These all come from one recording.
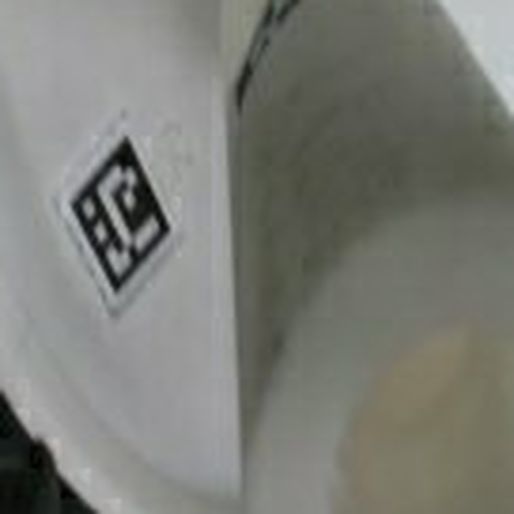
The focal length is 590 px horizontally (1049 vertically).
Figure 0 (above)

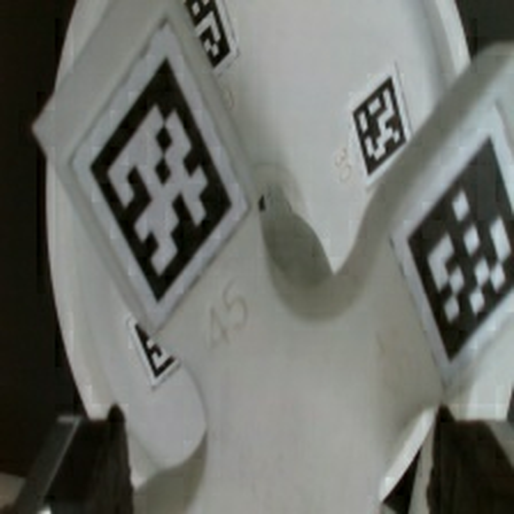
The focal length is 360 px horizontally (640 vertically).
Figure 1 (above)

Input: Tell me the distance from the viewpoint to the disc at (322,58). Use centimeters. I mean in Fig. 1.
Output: Approximately 17.1 cm.
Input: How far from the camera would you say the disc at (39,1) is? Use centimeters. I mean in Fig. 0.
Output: Approximately 15.5 cm.
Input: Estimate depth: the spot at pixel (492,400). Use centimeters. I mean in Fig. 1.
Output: Approximately 17.9 cm.
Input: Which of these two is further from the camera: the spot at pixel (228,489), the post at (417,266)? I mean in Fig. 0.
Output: The spot at pixel (228,489).
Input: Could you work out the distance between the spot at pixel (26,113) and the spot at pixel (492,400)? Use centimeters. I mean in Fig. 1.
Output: Approximately 24.0 cm.
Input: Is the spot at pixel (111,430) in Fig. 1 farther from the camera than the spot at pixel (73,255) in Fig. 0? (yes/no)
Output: No.
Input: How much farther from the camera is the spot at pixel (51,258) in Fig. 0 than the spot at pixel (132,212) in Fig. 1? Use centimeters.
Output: 10.0 cm.
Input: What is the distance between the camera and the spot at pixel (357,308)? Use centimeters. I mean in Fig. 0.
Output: Approximately 6.5 cm.
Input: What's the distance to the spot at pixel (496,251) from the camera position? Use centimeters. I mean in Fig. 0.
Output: Approximately 6.4 cm.
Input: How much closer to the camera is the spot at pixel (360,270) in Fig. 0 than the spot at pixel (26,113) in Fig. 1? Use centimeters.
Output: 11.1 cm.
